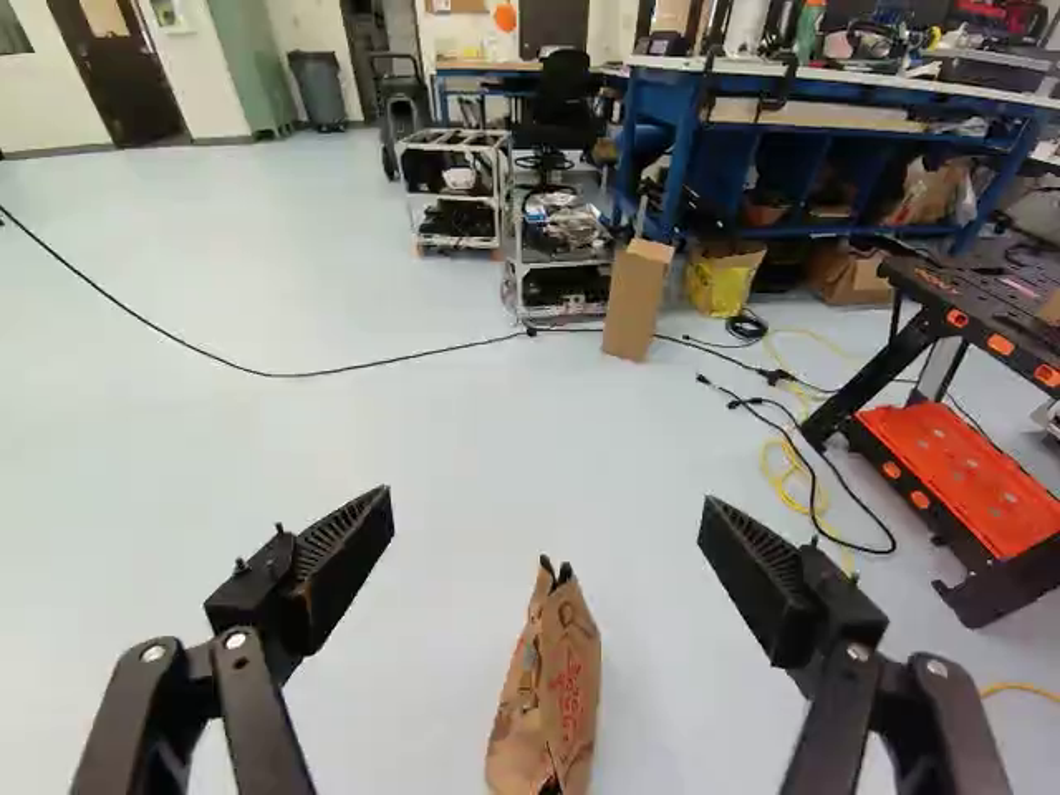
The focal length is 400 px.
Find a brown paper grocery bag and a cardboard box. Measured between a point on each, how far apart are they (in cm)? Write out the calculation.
Brown paper grocery bag: pixel (557, 696), depth ≈ 60.4 cm
Cardboard box: pixel (636, 298), depth ≈ 156.1 cm
Difference in the image plane ≈ 95.7 cm
Depth difference = 156.1 - 60.4 = 95.7 cm
Total distance = √(difference in the image plane² + depth difference²) = √(95.7² + 95.7²) = 135.3 cm
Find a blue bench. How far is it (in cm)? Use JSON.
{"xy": [827, 131], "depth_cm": 150.2}
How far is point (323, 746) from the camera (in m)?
0.751
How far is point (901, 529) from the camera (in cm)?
115.1
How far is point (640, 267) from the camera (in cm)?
148.3
